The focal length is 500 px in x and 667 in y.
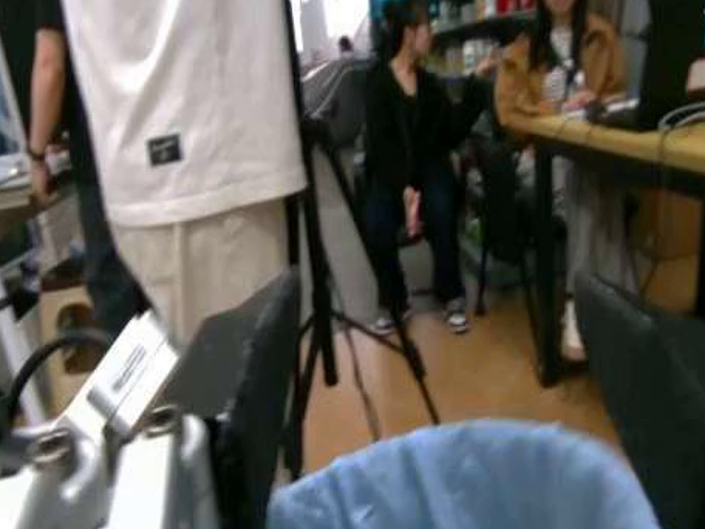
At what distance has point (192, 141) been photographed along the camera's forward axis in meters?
0.76

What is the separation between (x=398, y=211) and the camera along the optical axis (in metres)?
2.32

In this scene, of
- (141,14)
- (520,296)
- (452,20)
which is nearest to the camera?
(141,14)

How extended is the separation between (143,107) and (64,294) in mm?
1701

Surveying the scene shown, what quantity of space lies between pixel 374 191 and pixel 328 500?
6.860 feet

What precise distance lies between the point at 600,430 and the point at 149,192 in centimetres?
144.7

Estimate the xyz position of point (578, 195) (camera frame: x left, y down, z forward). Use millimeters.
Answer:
(-781, -177, 1672)

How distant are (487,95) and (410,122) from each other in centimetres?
34.8

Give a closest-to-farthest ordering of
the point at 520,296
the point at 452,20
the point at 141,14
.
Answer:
the point at 141,14 < the point at 520,296 < the point at 452,20

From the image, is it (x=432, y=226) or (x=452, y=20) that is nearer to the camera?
(x=432, y=226)

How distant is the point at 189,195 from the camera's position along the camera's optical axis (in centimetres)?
77.2

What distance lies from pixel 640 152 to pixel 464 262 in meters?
1.47

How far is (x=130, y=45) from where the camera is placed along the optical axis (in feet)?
2.42

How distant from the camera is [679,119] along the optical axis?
1.24 m

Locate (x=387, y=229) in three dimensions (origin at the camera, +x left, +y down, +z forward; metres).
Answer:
(-0.169, -0.119, 2.309)

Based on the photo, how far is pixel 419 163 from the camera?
2303mm

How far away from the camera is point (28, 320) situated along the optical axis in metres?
2.26

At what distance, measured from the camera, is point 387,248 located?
7.564ft

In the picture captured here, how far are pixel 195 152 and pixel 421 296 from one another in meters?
1.95

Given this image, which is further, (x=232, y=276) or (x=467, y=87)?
(x=467, y=87)

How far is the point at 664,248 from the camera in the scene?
248.9 centimetres

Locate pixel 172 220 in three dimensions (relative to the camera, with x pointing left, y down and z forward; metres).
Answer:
(0.269, -0.049, 0.779)

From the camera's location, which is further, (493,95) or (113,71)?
(493,95)
